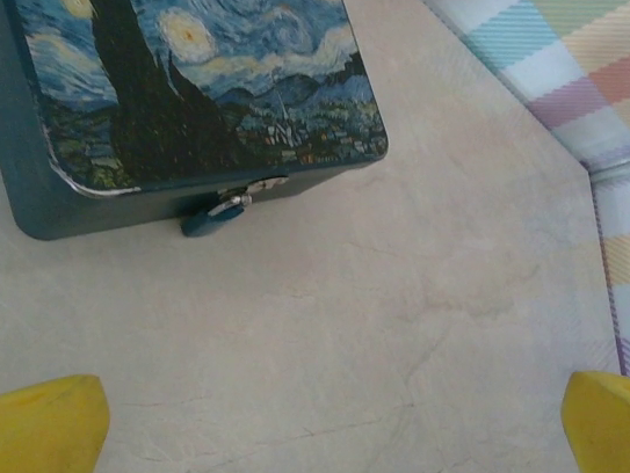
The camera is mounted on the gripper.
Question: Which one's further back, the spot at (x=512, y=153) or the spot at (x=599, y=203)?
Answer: Measured from the camera, the farther of the spot at (x=512, y=153) and the spot at (x=599, y=203) is the spot at (x=599, y=203).

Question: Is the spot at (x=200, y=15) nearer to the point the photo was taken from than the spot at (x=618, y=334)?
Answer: yes

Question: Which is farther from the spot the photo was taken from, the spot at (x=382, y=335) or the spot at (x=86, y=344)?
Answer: Of the spot at (x=382, y=335) and the spot at (x=86, y=344), the more distant from the viewpoint is the spot at (x=382, y=335).

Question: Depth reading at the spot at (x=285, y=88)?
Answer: From where the picture was taken, the spot at (x=285, y=88) is about 21.1 centimetres away.

